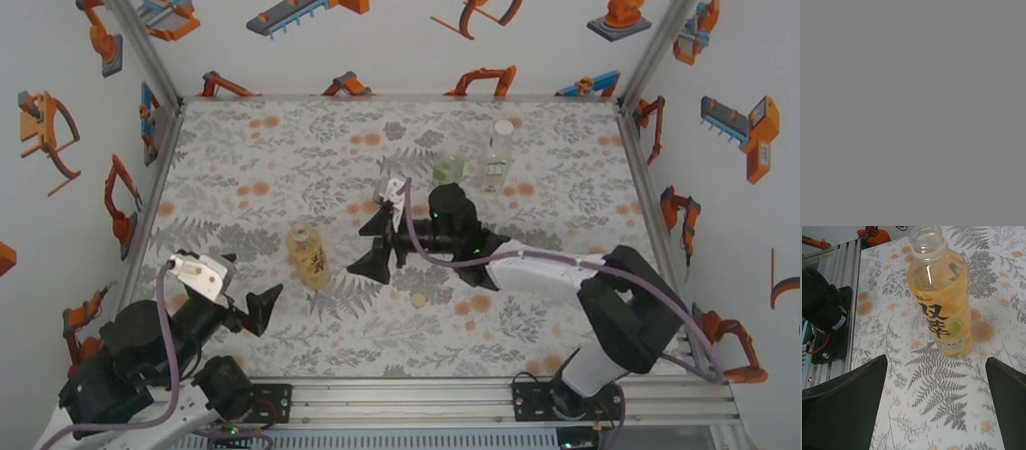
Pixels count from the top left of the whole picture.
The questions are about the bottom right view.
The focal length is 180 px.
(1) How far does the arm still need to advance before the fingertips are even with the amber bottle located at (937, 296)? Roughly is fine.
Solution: It's 6cm.
